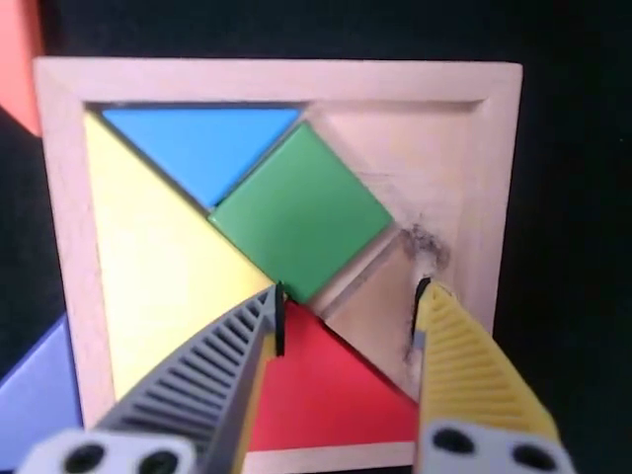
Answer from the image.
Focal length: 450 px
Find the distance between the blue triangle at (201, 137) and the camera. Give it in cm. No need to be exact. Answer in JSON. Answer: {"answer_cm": 11}
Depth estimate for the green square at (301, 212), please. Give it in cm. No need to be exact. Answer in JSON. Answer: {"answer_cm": 12}
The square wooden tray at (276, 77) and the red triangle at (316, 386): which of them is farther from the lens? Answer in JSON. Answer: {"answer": "red triangle"}
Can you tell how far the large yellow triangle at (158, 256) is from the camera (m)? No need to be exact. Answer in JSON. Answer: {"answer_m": 0.12}
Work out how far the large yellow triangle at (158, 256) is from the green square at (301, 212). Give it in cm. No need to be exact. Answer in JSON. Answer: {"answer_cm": 4}
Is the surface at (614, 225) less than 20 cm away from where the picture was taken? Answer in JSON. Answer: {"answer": true}
